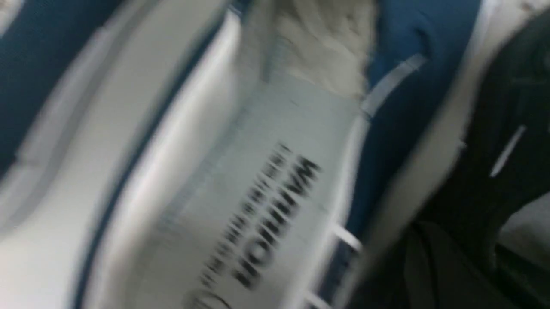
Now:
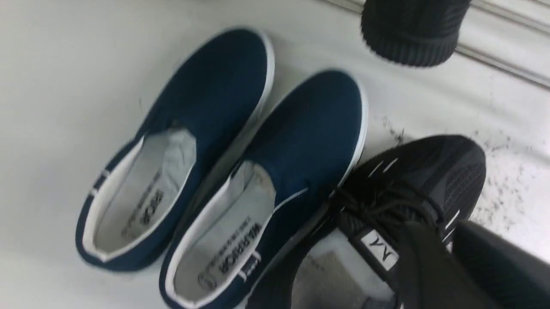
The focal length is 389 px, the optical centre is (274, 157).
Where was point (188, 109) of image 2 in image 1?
out of view
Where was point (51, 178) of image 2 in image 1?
out of view
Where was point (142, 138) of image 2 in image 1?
out of view
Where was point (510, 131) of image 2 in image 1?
out of view
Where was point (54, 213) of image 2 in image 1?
out of view
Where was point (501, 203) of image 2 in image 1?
out of view
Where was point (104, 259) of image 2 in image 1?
out of view
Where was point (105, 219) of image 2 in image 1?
out of view
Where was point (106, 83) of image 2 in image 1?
out of view
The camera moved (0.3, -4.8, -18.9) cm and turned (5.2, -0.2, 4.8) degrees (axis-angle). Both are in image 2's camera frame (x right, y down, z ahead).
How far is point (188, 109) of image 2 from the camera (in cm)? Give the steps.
Same point in image 1: out of view, so can't triangulate
Depth by eye: about 31.1 cm
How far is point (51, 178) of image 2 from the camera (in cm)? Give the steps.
Same point in image 1: out of view, so can't triangulate
Depth by eye: about 36.4 cm
